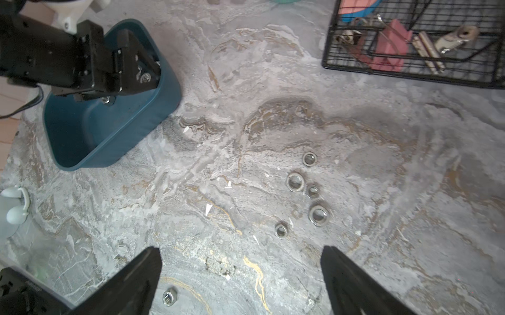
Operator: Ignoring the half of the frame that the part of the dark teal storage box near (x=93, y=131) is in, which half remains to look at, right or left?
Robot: right
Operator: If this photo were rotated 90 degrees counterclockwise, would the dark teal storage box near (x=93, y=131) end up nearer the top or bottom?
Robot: bottom
